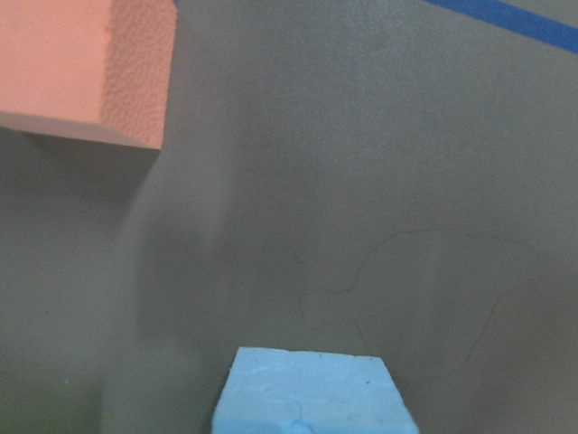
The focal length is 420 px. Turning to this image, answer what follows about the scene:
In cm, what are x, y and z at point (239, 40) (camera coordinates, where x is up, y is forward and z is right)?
(7.5, 17.7, -2.1)

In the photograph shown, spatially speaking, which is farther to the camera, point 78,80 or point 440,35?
point 440,35

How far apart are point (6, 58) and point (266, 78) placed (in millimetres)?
94

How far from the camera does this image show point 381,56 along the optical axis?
17.7 cm

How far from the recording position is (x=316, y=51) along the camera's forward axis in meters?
0.177

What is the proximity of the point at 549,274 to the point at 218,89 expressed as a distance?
164 mm

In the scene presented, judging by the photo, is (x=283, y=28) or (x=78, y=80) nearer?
(x=78, y=80)

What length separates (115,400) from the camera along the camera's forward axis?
0.606 feet

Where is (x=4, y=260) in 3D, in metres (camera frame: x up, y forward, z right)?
(-0.020, 0.182, -0.125)

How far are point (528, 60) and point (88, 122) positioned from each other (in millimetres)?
175

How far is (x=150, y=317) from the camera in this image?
0.600 feet

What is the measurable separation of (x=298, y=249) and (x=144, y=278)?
2.70 inches

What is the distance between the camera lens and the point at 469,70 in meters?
0.178

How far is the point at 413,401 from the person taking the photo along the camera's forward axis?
184 mm

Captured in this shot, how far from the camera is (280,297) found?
182 mm

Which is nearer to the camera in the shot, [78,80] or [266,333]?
[78,80]

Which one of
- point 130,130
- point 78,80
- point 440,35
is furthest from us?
point 440,35

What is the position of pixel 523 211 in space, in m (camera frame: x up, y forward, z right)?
(0.002, 0.180, 0.101)

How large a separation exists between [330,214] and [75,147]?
0.372ft

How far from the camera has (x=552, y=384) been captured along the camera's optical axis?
0.603ft

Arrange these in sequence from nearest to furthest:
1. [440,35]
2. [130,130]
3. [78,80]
[78,80] → [130,130] → [440,35]

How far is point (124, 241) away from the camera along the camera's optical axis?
181mm

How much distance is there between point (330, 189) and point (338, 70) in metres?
0.051
